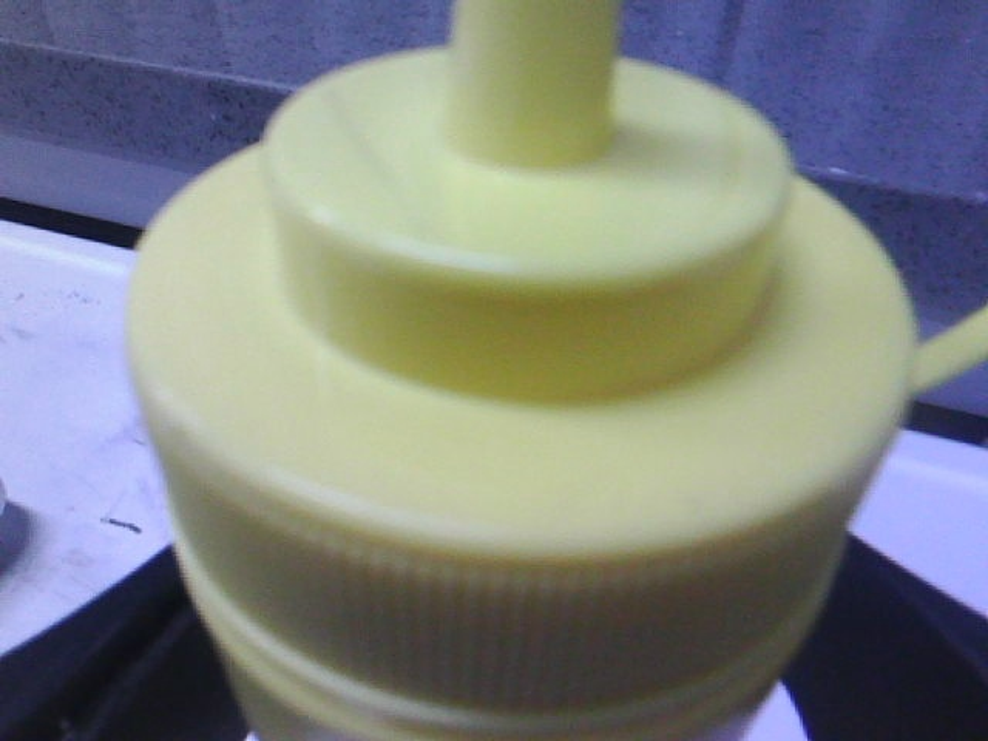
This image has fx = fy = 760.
* **measured fingertip distance to the bottle:** 70 mm
